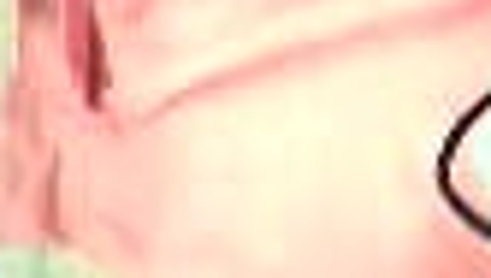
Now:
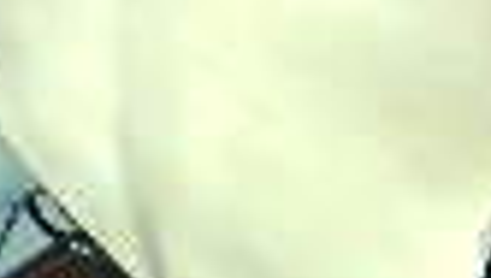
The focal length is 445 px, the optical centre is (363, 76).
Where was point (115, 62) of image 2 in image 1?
out of view
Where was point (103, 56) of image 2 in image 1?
out of view
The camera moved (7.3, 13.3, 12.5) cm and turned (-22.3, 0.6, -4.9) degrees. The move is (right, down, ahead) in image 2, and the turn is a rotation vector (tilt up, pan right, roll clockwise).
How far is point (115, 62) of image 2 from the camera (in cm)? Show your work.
Match in image 1: out of view, so can't triangulate
Depth by eye ≈ 20.7 cm
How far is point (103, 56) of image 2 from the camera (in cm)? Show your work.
Match in image 1: out of view, so can't triangulate
Depth by eye ≈ 21.3 cm
